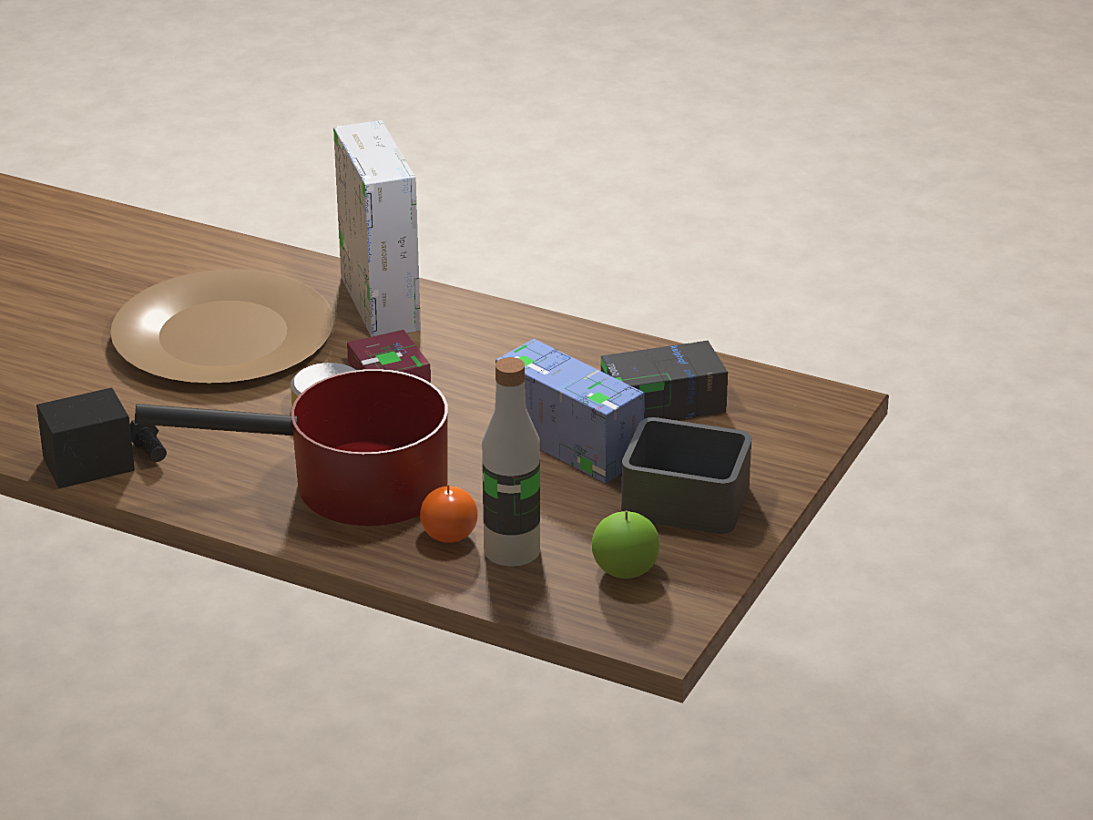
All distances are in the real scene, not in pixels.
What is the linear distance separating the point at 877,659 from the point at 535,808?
22.66 inches

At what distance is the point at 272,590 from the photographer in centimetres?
380.7

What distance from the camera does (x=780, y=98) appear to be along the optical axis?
5.181 metres

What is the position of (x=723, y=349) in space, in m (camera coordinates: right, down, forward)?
(0.298, -0.102, 4.375)

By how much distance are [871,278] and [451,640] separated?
1.253m

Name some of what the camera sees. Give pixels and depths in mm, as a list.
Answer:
- bolt [148, 440]: 2900 mm
- bottle [511, 473]: 2676 mm

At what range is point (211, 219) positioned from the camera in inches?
187.56

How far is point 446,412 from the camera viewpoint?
2.817m

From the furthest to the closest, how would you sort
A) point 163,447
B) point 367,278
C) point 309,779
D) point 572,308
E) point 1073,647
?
1. point 572,308
2. point 1073,647
3. point 309,779
4. point 367,278
5. point 163,447

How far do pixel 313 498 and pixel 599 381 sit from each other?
1.123 ft

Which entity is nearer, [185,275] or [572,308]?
[185,275]

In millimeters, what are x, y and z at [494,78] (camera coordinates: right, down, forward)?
(-106, -670, 5261)

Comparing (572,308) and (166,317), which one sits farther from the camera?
(572,308)

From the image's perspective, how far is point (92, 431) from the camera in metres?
2.843

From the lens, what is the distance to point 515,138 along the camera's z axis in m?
5.035

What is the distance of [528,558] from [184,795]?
896 millimetres

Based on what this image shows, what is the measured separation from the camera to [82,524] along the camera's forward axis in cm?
394.9

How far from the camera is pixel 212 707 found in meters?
3.581
